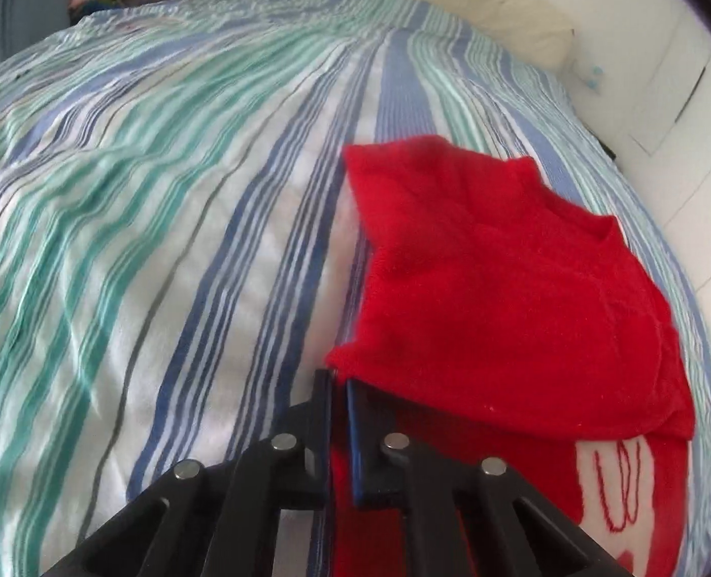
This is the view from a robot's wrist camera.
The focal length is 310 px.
Between the point at (215,106) and the point at (469,357), which is nearer the lens?
[A] the point at (215,106)
[B] the point at (469,357)
-> [B] the point at (469,357)
Tell me the distance from the viewpoint to the point at (244,198).
[A] 6.6 cm
[B] 13.9 cm
-> [B] 13.9 cm
I want to know how far the point at (449,106) is from the camera.
[A] 9.6 cm
[B] 53.8 cm
[C] 30.3 cm
[D] 17.1 cm
-> [C] 30.3 cm
What depth would a depth sensor at the camera report for the point at (411,383)?
[A] 47.0 cm
[B] 10.4 cm
[C] 22.1 cm
-> [B] 10.4 cm
How far is the point at (83,260) from me, looking through this camera?
[A] 3.4 cm
[B] 9.4 cm
[C] 5.7 cm
[D] 2.0 cm
-> [B] 9.4 cm
